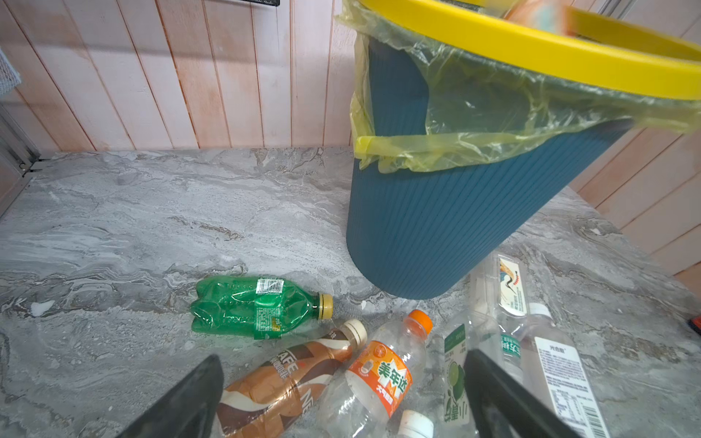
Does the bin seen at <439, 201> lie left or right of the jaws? Right, that's it.
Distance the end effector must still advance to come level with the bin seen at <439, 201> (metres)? Approximately 0.14 m.
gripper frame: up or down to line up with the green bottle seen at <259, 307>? To aim directly at the green bottle seen at <259, 307>, the end effector must shift, in its own frame, down.
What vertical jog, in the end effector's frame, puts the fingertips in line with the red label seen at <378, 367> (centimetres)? The gripper's vertical error to the red label seen at <378, 367>, expressed in its own frame, is 14 cm down.
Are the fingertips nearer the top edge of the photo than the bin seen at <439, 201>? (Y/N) N.
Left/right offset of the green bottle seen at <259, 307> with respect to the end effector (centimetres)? For the green bottle seen at <259, 307>: 10 cm to the left.
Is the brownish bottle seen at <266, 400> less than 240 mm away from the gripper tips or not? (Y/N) Y
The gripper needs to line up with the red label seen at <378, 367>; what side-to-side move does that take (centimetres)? Maybe 4 cm to the right.
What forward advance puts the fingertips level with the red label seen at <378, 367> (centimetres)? About 10 cm, forward only.
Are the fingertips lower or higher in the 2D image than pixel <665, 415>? In the 2D image, the fingertips appear higher than pixel <665, 415>.
